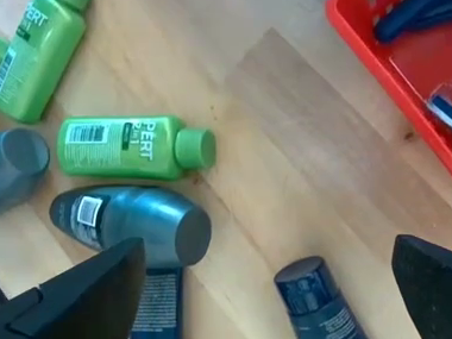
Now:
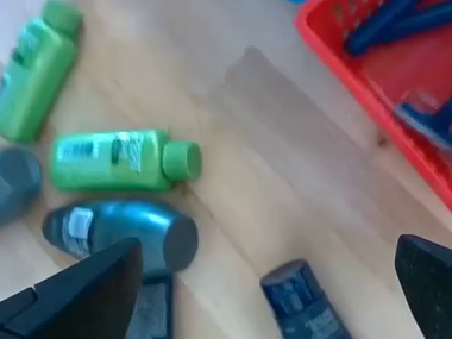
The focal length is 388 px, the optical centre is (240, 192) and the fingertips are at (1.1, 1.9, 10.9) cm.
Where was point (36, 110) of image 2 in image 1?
[43, 89]
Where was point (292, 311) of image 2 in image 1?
[306, 310]
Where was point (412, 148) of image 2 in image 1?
[442, 144]
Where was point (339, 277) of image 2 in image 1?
[356, 276]
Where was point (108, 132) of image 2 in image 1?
[119, 116]
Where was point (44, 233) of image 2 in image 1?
[52, 218]
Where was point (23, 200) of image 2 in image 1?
[30, 184]
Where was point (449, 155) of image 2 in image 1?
out of view
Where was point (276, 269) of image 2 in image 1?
[291, 265]
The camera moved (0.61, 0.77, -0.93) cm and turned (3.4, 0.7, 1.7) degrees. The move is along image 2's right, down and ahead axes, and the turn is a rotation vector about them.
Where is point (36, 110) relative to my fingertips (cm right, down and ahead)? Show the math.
Same point in image 1: (43, 89)
Lens distortion: small
Corrected for the turn = (43, 89) rotated by (-3.4, -0.7, -1.7) degrees = (37, 119)
Disparity in y = 119 - 110 = 9 px, too small to triangulate
Depth ~ 26.0 cm
Right of the camera ~ -13.8 cm
Down from the camera ~ -5.6 cm
From the fingertips = (right, down, depth) - fingertips = (-13.8, -5.6, 26.0) - (1.1, 1.9, 10.9) = (-14.9, -7.5, 15.1) cm
Would closing now pinch that exact spot? no
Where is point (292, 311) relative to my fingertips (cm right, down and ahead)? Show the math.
Same point in image 1: (306, 310)
Lens distortion: small
Corrected for the turn = (306, 310) rotated by (-3.4, -0.7, -1.7) degrees = (306, 333)
Disparity in y = 333 - 311 = 22 px
Pixels from centre = 333 - 192 = 141 px
Depth = (focal length * move down - pixels from centre * move ahead) / disparity = (388 * 0.77 - 141 * (-0.93)) / 22 = (298.76 - (-131.13)) / 22 = 429.89 / 22 = 19.5 cm
Right of the camera = (x - centre x) * depth / focal length = (292 - 240) * 19.5 / 388 = 2.6 cm
Down from the camera = (y - centre y) * depth / focal length = (311 - 192) * 19.5 / 388 = 6.0 cm
From the fingertips = (right, down, depth) - fingertips = (2.6, 6.0, 19.5) - (1.1, 1.9, 10.9) = (1.5, 4.1, 8.6) cm
Would closing now pinch that exact spot? no
